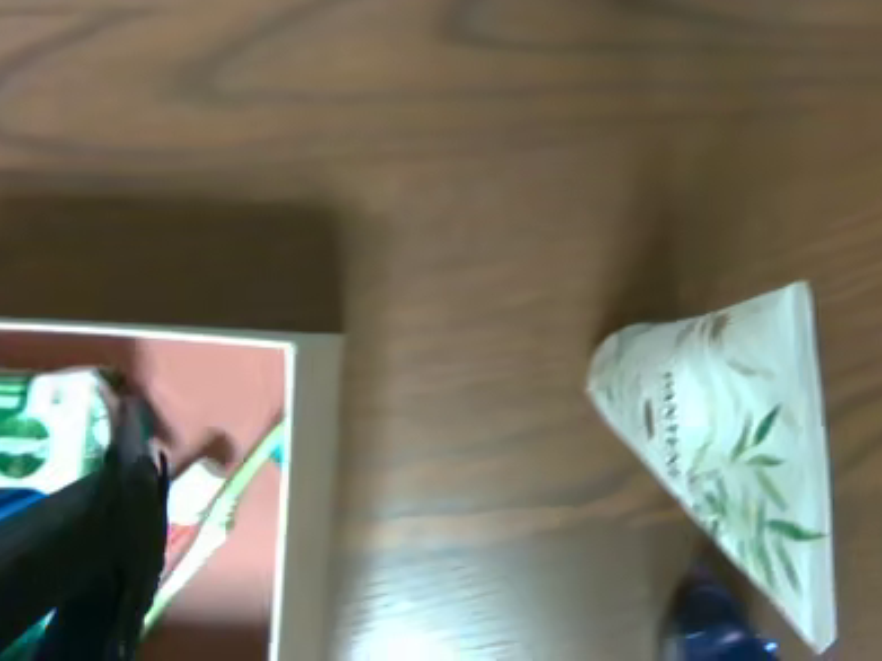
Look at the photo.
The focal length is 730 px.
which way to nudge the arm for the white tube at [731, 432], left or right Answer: right
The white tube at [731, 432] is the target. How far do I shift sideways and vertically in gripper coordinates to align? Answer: right by 5.1 cm, down by 4.6 cm
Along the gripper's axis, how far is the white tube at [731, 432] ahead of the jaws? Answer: roughly 7.6 cm
